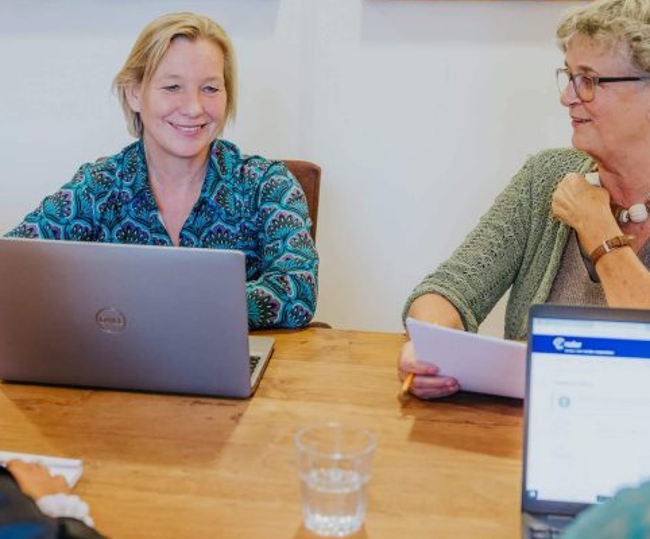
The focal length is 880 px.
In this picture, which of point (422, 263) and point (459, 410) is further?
point (422, 263)

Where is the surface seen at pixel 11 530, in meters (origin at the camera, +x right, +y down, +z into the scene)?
(-0.23, 0.19, 0.67)

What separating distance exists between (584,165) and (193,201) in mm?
837

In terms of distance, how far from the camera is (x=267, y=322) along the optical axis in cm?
163

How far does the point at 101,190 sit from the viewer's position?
74.6 inches

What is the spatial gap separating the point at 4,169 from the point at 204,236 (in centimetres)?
115

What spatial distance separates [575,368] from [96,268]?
0.66 m

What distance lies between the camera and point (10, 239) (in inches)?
50.0

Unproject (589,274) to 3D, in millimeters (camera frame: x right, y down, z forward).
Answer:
(516, 9, 1691)

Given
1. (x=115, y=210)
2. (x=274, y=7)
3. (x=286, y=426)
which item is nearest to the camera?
(x=286, y=426)

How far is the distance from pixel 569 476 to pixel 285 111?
5.75ft

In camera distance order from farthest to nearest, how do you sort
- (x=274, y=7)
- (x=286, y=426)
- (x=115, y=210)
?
(x=274, y=7) > (x=115, y=210) > (x=286, y=426)

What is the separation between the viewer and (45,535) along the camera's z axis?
0.68 metres

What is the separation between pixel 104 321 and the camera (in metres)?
1.26

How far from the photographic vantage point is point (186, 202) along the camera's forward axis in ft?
6.39

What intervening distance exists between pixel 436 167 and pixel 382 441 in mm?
1446

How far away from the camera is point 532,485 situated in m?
0.98

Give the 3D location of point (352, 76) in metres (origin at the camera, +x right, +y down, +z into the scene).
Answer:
(0.08, -0.54, 2.48)

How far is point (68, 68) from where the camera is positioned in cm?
265

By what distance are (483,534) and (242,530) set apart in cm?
26

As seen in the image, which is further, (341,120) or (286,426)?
(341,120)

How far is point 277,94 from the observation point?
2530 mm
